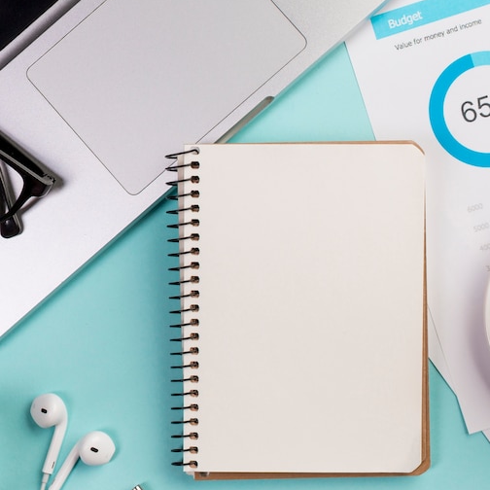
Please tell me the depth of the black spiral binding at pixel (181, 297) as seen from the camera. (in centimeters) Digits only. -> 44.2
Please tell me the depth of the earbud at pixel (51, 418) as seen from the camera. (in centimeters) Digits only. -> 45.2
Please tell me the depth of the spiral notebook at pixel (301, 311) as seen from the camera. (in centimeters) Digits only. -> 43.9
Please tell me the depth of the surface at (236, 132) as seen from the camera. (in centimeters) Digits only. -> 45.1
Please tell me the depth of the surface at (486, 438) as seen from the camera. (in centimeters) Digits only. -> 45.0
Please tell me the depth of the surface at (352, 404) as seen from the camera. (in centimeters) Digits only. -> 43.9
